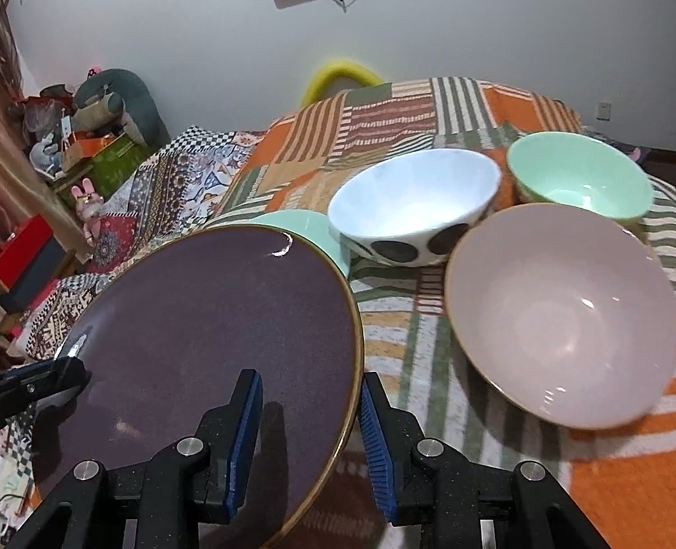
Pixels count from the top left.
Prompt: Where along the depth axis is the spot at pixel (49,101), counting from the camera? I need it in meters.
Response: 1.181 meters

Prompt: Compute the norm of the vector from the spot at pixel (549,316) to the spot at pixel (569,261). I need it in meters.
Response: 0.041 meters

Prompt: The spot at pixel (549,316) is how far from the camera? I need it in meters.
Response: 0.210 meters

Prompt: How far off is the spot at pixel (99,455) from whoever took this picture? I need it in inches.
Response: 4.8 inches

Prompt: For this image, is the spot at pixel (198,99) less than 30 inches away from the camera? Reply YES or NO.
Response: NO

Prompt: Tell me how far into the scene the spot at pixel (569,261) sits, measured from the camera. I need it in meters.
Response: 0.207 meters

